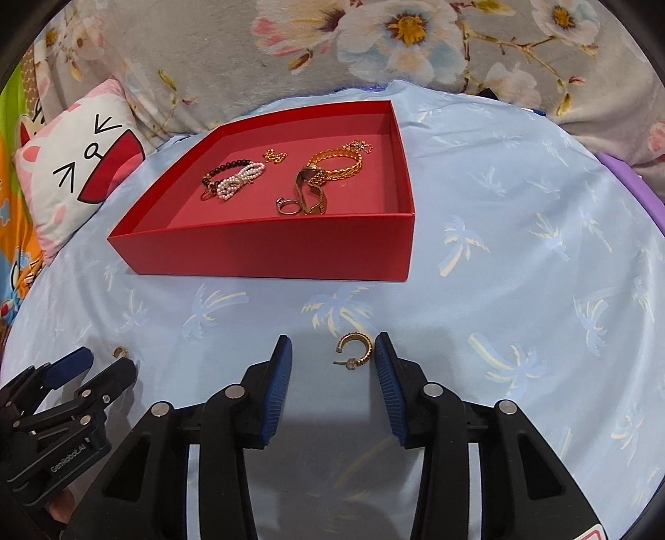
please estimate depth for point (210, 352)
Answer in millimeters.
The depth is 137 mm.
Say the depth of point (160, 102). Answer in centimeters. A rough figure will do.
It's about 38 cm away.
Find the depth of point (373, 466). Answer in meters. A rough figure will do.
Looks like 0.09 m.
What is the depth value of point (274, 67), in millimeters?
Around 347 mm.
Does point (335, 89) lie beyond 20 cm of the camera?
Yes
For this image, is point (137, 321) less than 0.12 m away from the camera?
No
